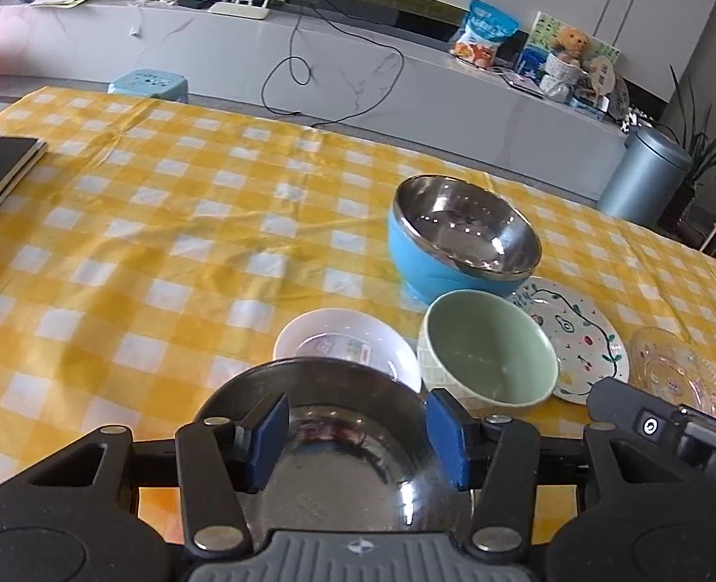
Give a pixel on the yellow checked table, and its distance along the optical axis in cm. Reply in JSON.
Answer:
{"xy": [116, 245], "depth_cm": 34.8}

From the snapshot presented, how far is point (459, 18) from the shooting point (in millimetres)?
1581

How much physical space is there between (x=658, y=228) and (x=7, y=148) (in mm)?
2186

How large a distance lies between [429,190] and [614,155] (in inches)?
63.63

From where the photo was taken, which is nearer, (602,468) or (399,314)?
(602,468)

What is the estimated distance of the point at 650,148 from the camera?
1.42m

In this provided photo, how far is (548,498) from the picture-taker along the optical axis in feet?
0.92

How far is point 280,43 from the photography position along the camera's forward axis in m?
1.41

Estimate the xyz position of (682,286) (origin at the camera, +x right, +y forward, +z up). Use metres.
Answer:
(0.469, 0.570, 0.005)

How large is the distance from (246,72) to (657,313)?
1.45 meters

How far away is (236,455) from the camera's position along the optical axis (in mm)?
96

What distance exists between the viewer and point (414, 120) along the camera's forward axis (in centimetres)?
158.7

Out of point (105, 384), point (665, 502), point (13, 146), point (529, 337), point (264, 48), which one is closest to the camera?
point (665, 502)

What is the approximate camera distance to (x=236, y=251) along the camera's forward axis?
1.251 ft

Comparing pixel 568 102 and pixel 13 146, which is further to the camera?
pixel 568 102

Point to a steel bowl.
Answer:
[338, 436]

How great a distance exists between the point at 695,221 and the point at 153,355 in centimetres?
263.5

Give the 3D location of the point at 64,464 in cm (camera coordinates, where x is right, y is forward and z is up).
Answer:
(-5.9, 7.7, -3.5)

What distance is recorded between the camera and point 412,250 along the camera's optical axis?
0.34m
